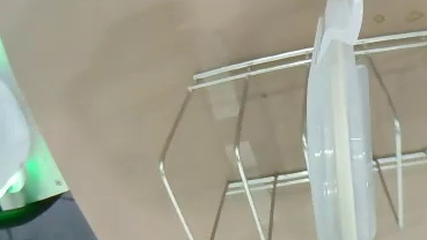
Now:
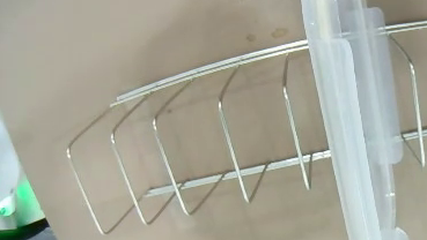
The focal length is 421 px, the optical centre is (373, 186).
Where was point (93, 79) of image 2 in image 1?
[158, 51]
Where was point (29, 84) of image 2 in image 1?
[64, 55]
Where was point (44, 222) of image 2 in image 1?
[59, 196]
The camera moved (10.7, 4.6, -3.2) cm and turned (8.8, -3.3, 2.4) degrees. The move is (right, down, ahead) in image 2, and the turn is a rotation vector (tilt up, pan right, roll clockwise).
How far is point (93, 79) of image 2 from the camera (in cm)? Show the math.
Match in image 1: (158, 51)
Lens distortion: too large to triangulate
Estimated depth ≈ 29.1 cm
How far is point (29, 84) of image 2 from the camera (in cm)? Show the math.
Match in image 1: (64, 55)
Lens distortion: too large to triangulate
Estimated depth ≈ 28.2 cm
